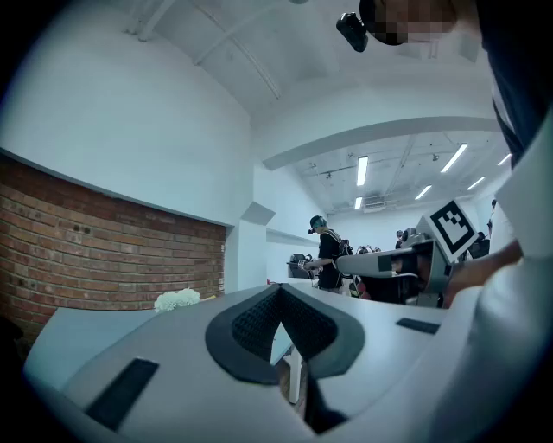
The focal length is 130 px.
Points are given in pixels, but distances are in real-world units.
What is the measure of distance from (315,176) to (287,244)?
6.389ft

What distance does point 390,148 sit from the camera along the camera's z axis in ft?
7.12

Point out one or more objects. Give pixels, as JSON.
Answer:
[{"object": "white flowers", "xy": [177, 299]}]

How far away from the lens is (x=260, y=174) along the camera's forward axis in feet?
4.29

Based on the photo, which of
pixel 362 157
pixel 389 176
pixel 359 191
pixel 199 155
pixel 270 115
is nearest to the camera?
pixel 199 155

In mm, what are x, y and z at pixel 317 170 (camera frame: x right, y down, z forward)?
(957, -1189, 3023)

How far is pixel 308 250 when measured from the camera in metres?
3.36

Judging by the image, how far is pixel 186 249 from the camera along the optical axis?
87.0cm

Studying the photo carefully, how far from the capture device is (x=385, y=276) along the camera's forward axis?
125 mm

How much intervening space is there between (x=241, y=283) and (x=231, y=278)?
0.362ft

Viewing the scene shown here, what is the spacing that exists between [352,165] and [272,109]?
2301mm

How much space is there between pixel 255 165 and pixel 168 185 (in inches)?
31.94

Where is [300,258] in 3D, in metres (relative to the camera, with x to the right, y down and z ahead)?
(0.423, 0.757, 2.459)

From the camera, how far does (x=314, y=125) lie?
3.768ft

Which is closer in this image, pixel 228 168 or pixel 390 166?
pixel 228 168

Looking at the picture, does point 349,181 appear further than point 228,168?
Yes

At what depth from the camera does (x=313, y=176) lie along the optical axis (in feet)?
10.66

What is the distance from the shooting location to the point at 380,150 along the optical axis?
2.30 meters
